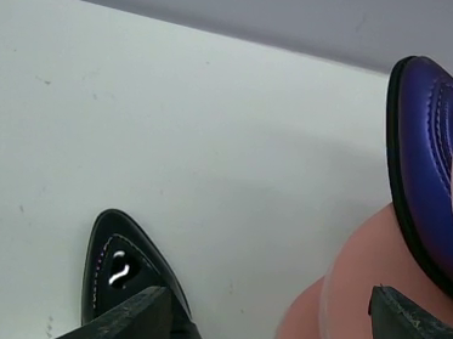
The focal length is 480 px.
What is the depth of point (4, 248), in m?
0.450
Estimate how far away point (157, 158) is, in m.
0.522
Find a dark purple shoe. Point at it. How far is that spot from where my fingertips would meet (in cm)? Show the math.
Where the fingertips would meet: pixel (270, 294), depth ≈ 14.9 cm
Dark purple shoe: pixel (429, 102), depth ≈ 31.9 cm
Forward = object depth - fingertip depth = 31.9 - 14.9 = 17.0 cm
Right of the fingertips ≈ 10.1 cm
Down from the fingertips ≈ -11.0 cm
Distance = sqrt(forward^2 + right^2 + down^2) = sqrt(17.0^2 + 10.1^2 + (-11.0)^2) = 22.6 cm
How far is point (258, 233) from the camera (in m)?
0.518
